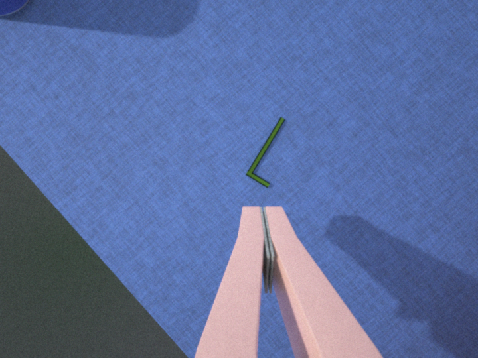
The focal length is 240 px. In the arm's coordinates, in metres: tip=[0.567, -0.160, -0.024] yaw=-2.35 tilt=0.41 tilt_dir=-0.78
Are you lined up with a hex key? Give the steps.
Hex key: pixel (262, 153)
Spot straight below the gripper: (253, 206)
Error right in the image ≈ 0.006 m
Error up in the image ≈ 0.038 m
Image right, in the arm's axes = (cos(yaw), sin(yaw)) = (cos(-2.35), sin(-2.35)) = (-0.703, -0.711)
Image up, in the arm's axes = (-sin(yaw), cos(yaw)) = (0.711, -0.703)
Move = error right × image right + error up × image up = 0.006 × (-0.703, -0.711) + 0.038 × (0.711, -0.703) = (0.023, -0.031) m
New position = tip + move = (0.567, -0.160) + (0.023, -0.031) = (0.590, -0.191) m
Distance to move = √(0.023² + (-0.031)²) = 0.039 m
Lined up (within 0.02 m)? 0.039 ≥ 0.02, so no
